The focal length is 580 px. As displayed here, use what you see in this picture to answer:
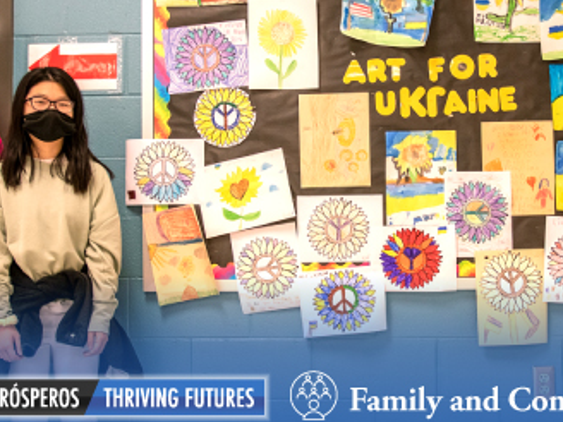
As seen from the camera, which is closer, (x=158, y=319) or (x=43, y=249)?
(x=43, y=249)

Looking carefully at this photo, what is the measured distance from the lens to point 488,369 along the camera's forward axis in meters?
1.76

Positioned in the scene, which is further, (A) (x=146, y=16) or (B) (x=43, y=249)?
(A) (x=146, y=16)

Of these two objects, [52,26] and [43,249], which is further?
[52,26]

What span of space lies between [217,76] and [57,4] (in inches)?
23.1

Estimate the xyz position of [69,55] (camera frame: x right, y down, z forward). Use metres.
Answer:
(-0.67, -0.50, 2.02)

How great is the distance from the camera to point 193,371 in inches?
75.6

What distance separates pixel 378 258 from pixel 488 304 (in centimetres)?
38

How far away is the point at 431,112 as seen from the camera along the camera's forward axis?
179 centimetres

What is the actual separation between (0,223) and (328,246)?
0.90 m

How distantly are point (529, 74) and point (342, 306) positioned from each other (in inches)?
37.3

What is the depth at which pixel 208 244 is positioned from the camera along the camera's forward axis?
6.29 feet

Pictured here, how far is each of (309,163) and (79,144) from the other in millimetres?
659

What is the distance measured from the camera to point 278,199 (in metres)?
1.86

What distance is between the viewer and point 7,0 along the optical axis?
206 cm

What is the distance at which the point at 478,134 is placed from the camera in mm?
1763

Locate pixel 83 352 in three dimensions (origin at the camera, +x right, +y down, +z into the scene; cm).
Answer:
(-53, 38, 166)

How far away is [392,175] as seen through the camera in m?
1.80

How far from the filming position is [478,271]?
175 cm

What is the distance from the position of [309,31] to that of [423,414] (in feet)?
4.19

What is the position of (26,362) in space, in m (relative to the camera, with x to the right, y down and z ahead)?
(-0.67, 0.41, 1.68)
